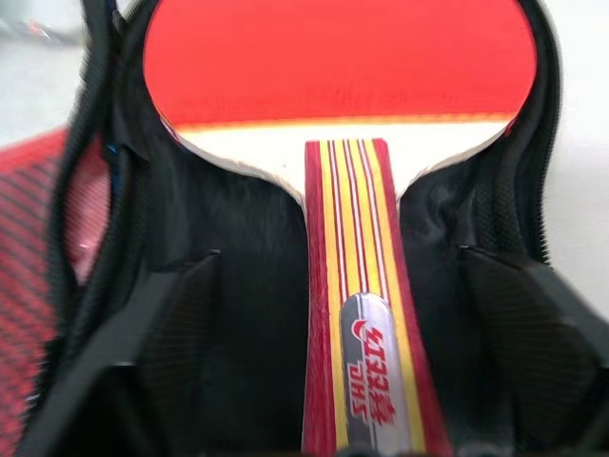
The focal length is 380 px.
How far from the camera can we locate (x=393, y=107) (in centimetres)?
12.7

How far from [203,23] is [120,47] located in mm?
45

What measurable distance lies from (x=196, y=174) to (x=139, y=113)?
1.57 inches

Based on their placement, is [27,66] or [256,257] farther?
[27,66]

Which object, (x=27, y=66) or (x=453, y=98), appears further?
(x=27, y=66)

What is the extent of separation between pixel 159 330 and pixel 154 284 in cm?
1.4

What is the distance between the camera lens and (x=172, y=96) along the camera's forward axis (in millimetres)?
137

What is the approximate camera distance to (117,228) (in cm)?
12.0

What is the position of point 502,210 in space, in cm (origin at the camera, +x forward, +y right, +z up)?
(12.5, 6.8, 0.6)

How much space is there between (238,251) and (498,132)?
0.311 ft

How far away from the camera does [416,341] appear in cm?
8.3

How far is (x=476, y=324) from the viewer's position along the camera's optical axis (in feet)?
0.35

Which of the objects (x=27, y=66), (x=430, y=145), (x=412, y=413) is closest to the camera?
(x=412, y=413)

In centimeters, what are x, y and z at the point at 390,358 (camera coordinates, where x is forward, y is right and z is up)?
(8.0, 1.9, -2.8)

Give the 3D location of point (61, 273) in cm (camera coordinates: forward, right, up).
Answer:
(11.8, -7.5, -1.4)

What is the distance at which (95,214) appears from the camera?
124 mm

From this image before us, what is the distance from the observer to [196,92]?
131 millimetres

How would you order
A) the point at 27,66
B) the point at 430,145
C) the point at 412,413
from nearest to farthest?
the point at 412,413, the point at 430,145, the point at 27,66

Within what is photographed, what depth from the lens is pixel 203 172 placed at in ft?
0.43

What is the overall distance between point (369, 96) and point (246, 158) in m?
0.05

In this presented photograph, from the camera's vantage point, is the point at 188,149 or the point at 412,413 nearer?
the point at 412,413

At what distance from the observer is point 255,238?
12.3 centimetres
